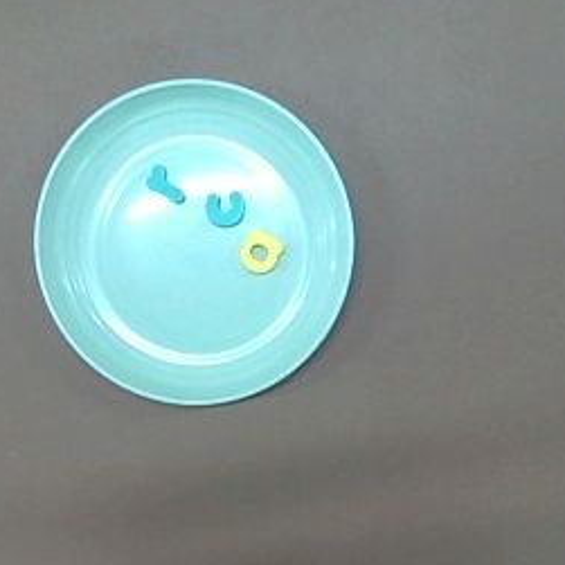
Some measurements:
Edge to edge, how wide is the green plate at (156, 298)? -> 7.7 inches
